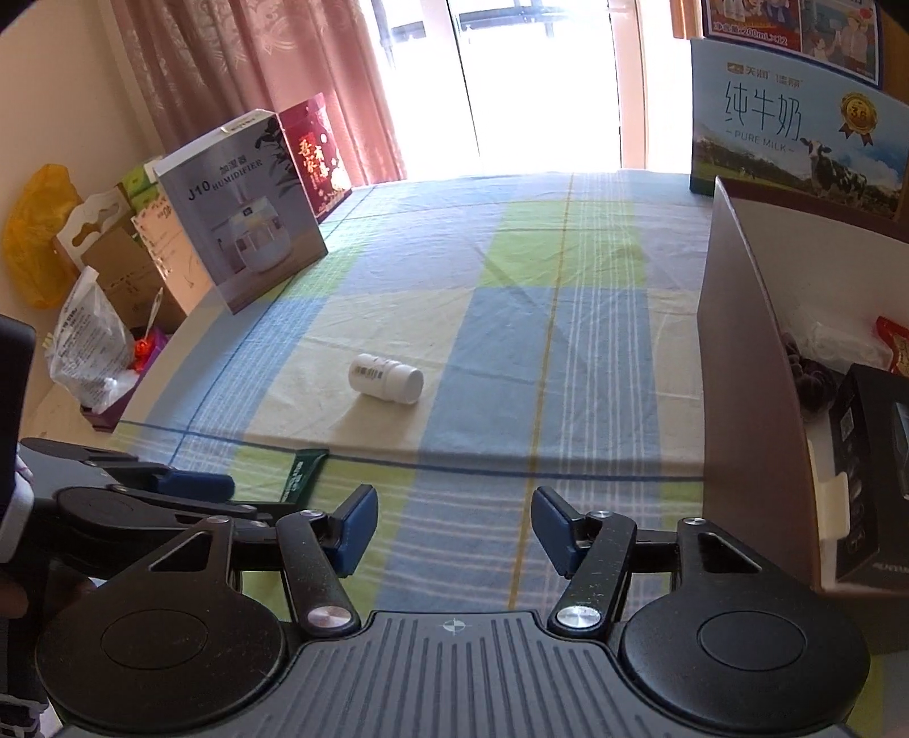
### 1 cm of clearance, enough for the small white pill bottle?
nope

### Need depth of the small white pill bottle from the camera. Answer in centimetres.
Roughly 27.2 cm.

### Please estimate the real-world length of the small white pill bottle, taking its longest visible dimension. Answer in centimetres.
close to 5.2 cm

